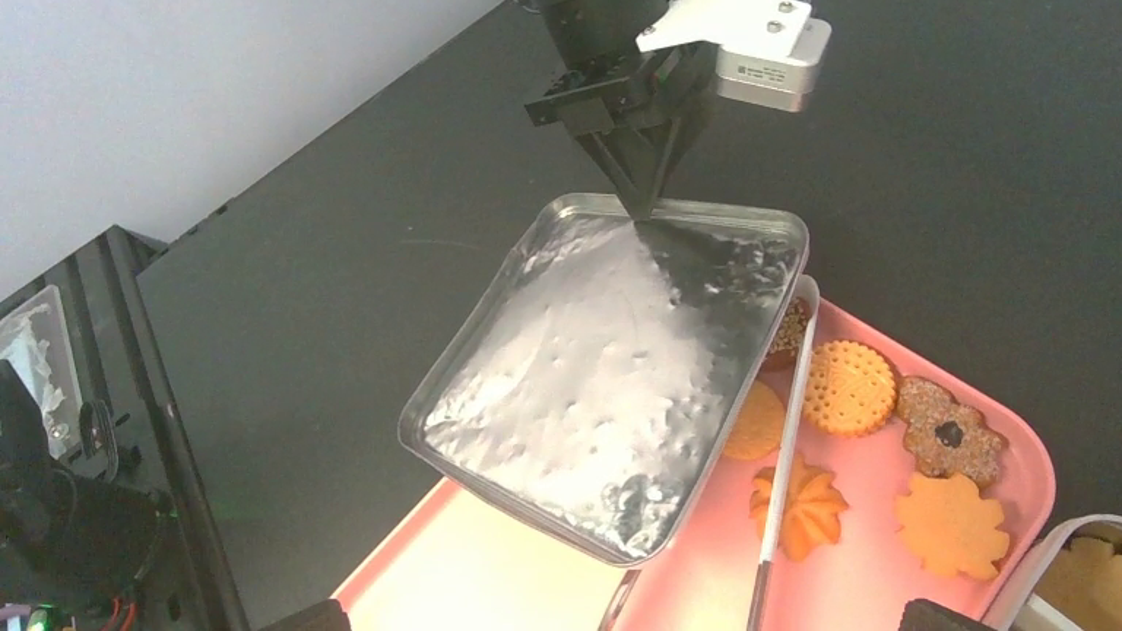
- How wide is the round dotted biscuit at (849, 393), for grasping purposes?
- 3.9 cm
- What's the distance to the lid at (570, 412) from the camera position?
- 31.4 cm
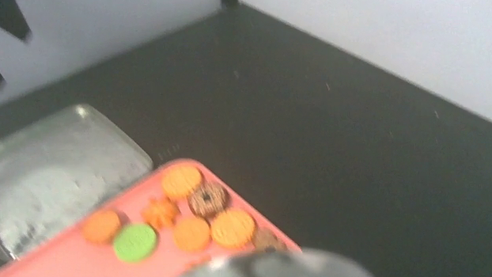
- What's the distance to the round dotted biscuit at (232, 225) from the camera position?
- 37.1 cm
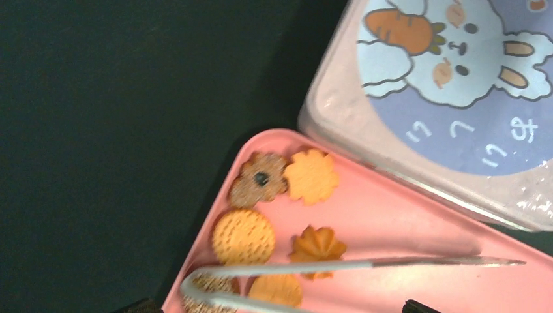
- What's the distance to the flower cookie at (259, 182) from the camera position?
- 22.2 cm
